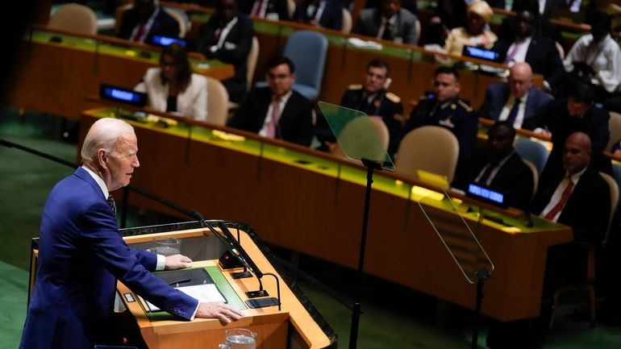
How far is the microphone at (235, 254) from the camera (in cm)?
582.8
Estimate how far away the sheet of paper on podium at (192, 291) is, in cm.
566.0
